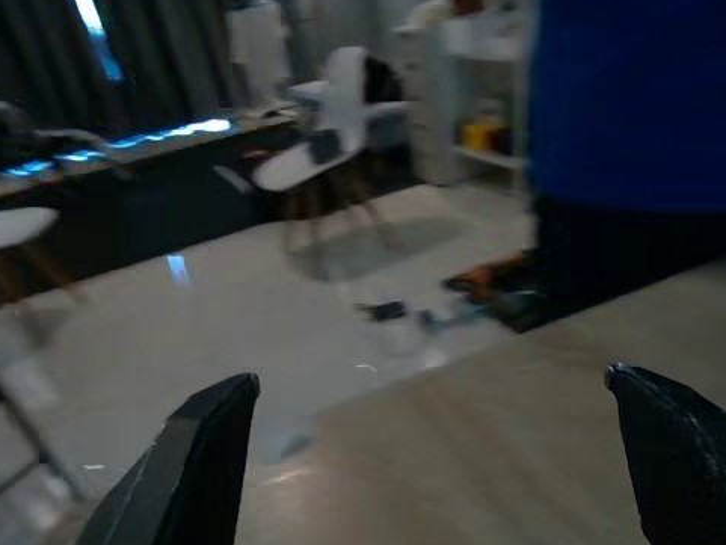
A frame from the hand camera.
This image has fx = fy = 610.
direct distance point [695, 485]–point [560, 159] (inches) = 19.0
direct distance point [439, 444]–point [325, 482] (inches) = 2.4
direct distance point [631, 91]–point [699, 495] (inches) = 18.0
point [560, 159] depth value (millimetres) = 525
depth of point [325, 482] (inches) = 11.5
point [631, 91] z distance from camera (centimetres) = 46.9
